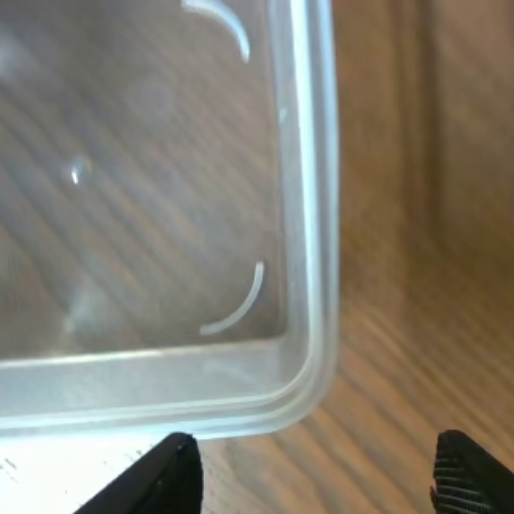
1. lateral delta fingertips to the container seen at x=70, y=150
Left 10.3 cm.
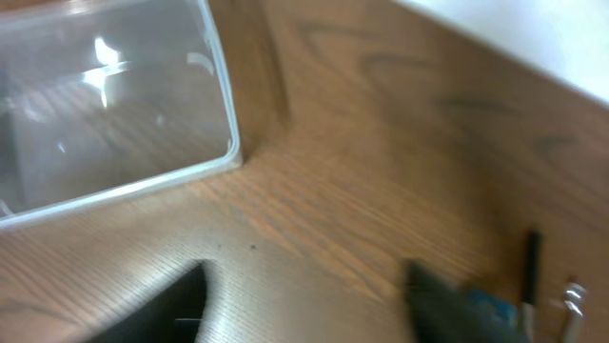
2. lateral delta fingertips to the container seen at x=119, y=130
Left 22.0 cm.
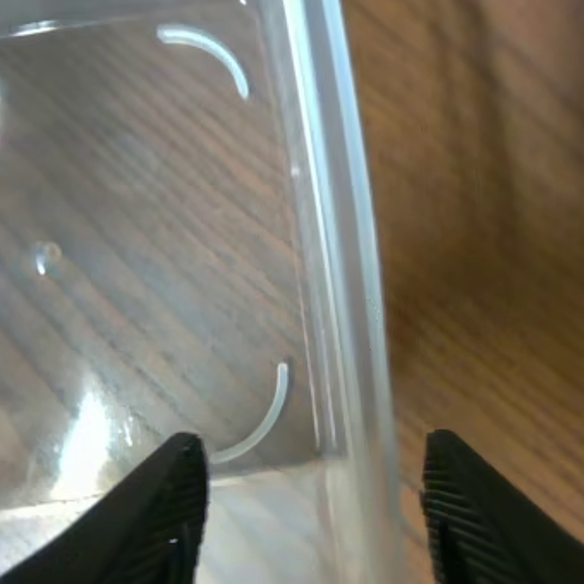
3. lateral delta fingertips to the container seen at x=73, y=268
Left 7.8 cm.
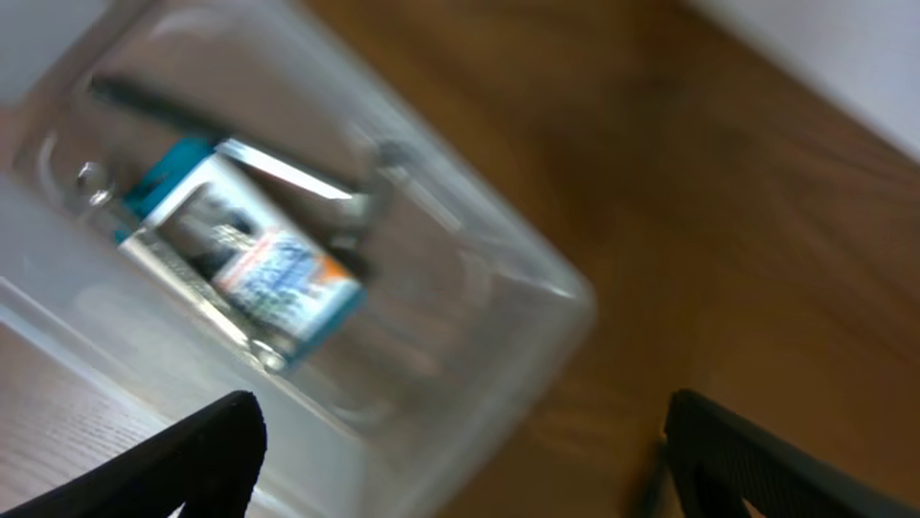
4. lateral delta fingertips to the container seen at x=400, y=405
Left 4.1 cm.
